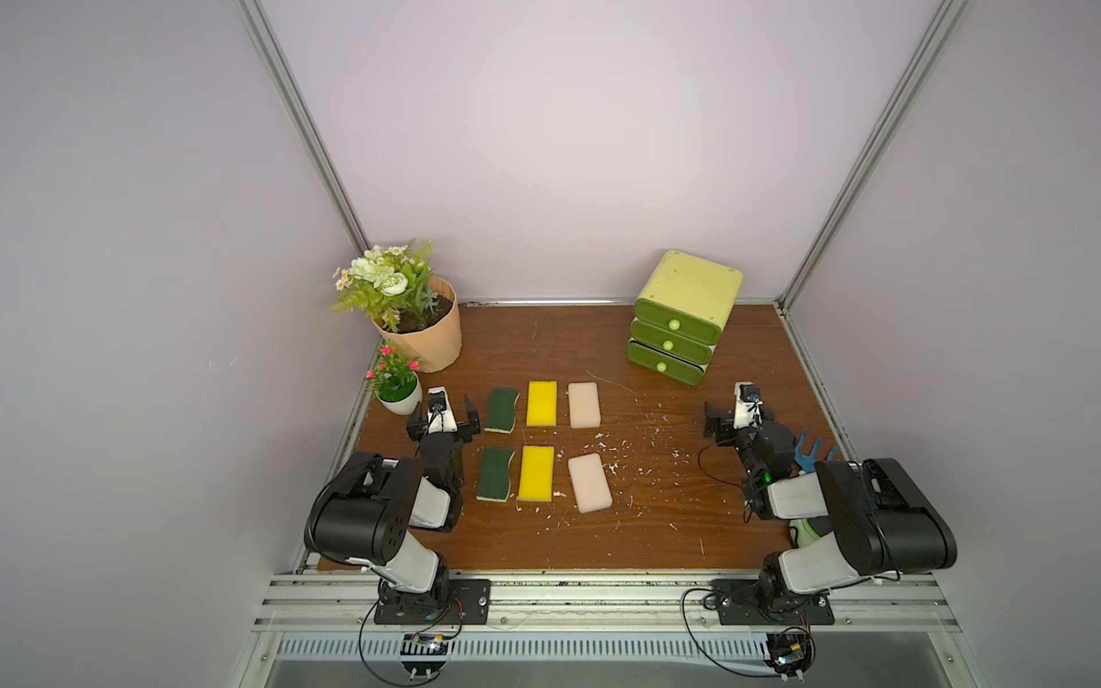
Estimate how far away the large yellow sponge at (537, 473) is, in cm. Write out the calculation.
Actual span ≈ 11.5 cm
Edges: (537, 445), (537, 501)
Span in the image = 501 - 445 = 56 px
Focal length ≈ 420 px
Depth = focal length × actual span / span in the image = 420 × 11.5 / 56 = 86.2 cm
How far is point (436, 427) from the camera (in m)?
0.78
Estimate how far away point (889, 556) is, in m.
0.44
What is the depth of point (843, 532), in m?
0.48
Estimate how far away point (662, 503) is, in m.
0.87
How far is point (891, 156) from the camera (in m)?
0.88
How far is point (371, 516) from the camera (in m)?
0.46
